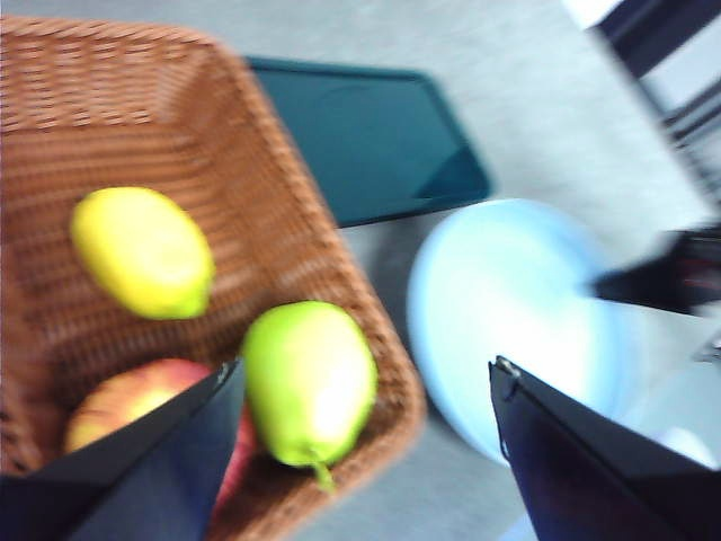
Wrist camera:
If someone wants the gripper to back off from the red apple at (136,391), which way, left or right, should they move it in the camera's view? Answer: right
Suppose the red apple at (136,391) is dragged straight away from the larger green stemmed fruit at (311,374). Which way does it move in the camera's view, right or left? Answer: left
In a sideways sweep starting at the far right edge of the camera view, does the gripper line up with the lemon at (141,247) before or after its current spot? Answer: after
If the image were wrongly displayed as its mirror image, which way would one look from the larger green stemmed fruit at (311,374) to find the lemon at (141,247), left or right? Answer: right
